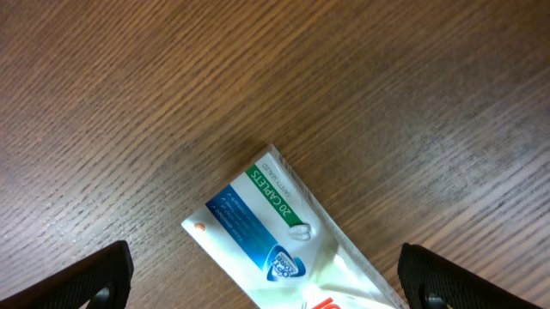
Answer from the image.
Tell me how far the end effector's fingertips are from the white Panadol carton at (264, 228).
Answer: 2.2 cm
